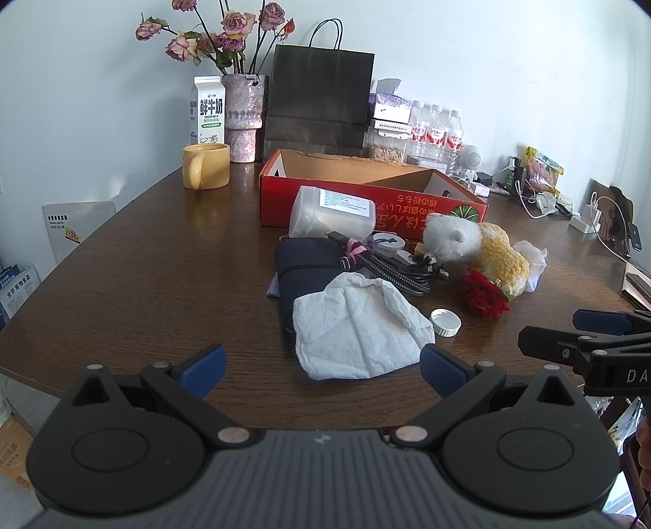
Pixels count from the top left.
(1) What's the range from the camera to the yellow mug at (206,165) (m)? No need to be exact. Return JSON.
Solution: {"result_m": 0.49}
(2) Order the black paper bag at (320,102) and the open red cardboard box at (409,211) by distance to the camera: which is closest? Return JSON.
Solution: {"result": "open red cardboard box"}
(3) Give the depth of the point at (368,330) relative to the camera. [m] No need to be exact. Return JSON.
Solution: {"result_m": 0.21}
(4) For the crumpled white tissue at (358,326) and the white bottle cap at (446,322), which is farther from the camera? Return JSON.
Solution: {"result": "white bottle cap"}
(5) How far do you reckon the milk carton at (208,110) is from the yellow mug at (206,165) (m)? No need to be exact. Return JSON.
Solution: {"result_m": 0.22}
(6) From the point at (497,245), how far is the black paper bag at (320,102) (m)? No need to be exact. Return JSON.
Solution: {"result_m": 0.58}
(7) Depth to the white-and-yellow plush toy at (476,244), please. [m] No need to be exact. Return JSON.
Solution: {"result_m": 0.30}
